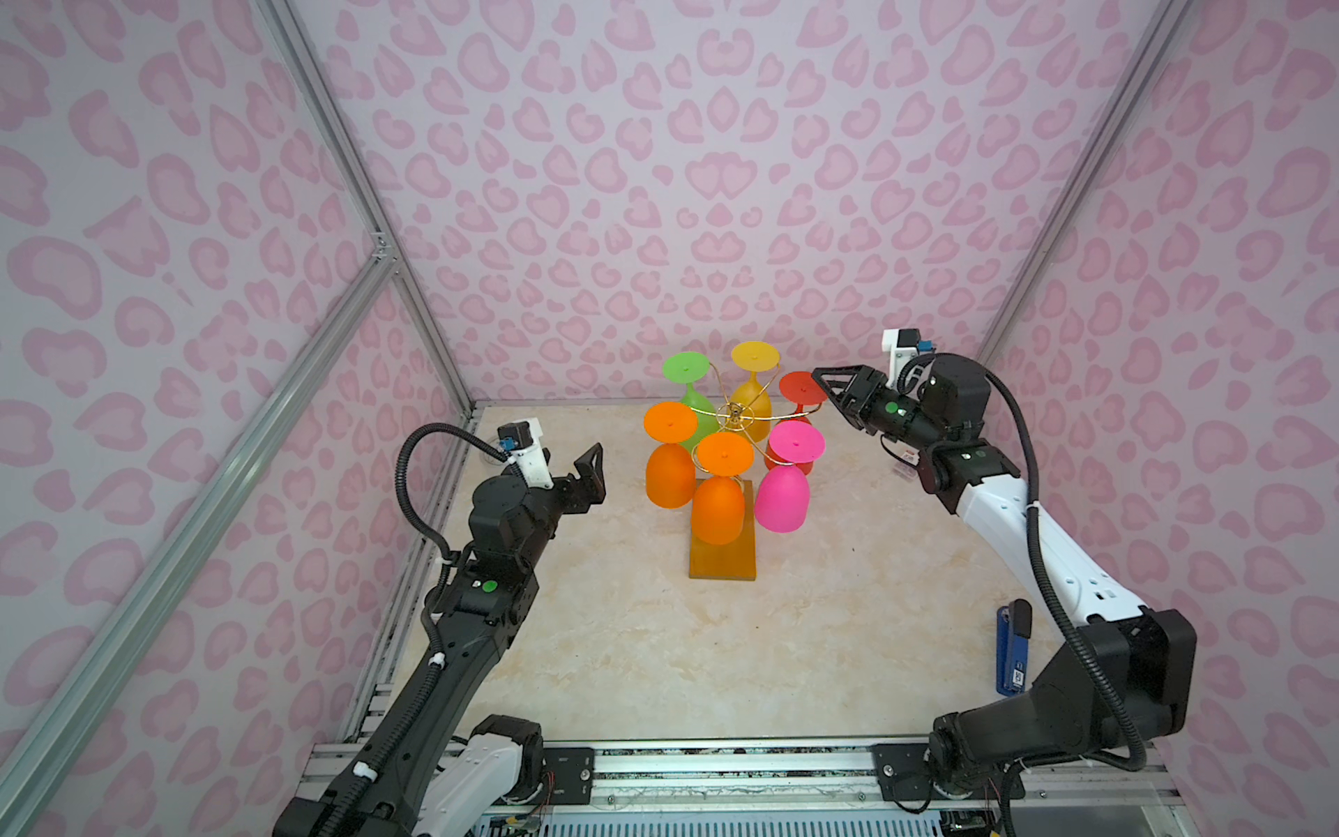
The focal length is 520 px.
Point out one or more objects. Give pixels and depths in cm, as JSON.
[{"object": "green wine glass", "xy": [689, 367], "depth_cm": 82.3}, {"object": "gold wire glass rack", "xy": [707, 561], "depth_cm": 94.7}]
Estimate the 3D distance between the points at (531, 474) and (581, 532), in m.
0.379
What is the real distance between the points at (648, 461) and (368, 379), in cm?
53.6
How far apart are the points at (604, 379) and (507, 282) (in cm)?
29.9
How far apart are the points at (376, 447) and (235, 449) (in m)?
0.307
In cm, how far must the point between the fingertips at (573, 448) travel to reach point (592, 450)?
6.0
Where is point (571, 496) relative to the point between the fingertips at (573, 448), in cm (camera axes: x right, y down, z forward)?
1.6, 6.1, -8.7
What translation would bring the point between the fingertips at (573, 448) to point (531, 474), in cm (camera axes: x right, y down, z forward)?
-3.0, 3.2, -10.5
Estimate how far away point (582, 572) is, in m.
0.960
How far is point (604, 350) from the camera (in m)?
1.154
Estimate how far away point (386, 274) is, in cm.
90.1
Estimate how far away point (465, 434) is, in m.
0.583
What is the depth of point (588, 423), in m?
1.212
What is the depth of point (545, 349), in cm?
115.0
